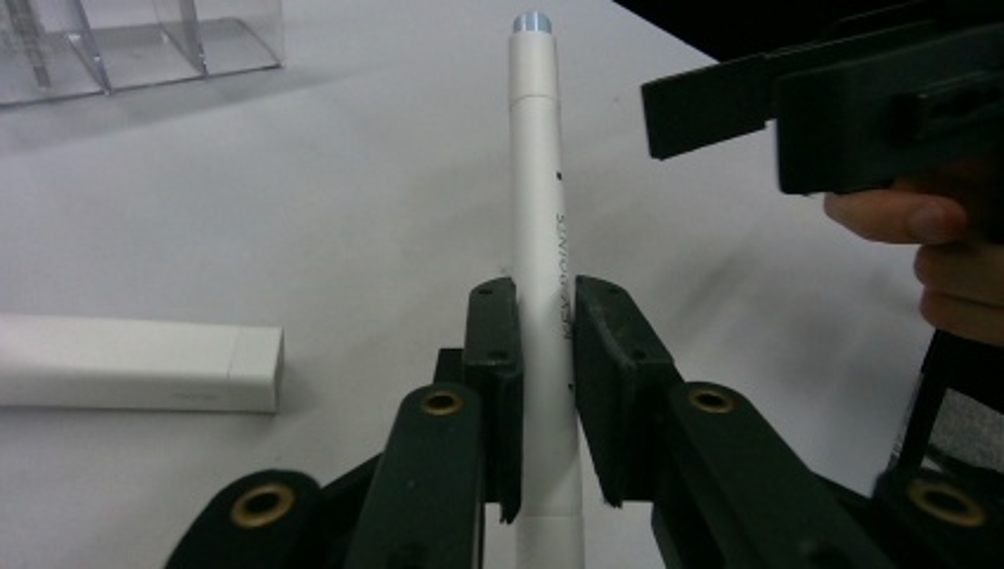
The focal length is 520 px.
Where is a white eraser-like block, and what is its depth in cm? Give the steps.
Pixel: (79, 361)
Edge pixels: (138, 406), (142, 320)
Apparent size = √((142 - 138)² + (406 - 320)²) = 86 px
Actual size ≈ 2.3 cm
Depth = focal length · actual size / apparent size = 520 · 2.3 / 86 = 13.9 cm
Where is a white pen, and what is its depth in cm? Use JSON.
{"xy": [548, 522], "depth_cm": 8.1}
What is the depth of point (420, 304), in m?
0.19
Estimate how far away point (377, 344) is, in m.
0.18
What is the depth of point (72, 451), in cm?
13.4
